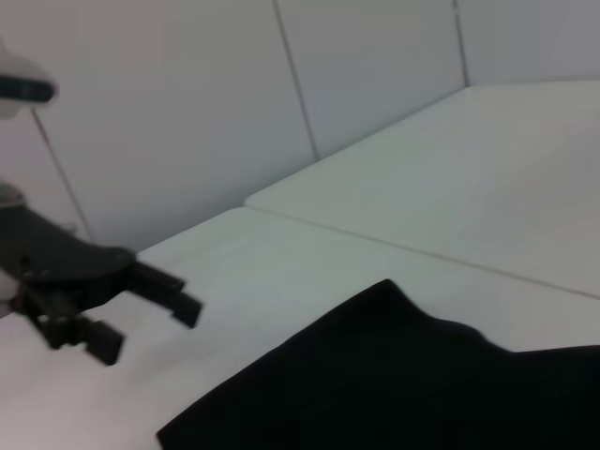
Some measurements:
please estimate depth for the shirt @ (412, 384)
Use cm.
40.3
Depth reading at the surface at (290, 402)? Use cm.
42.1
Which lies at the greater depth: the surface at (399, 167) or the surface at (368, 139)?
surface at (368, 139)
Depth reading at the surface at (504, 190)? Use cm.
66.4
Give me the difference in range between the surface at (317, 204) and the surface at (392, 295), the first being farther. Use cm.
27.5
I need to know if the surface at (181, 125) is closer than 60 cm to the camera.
No
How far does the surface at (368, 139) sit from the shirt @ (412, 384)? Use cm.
66.7
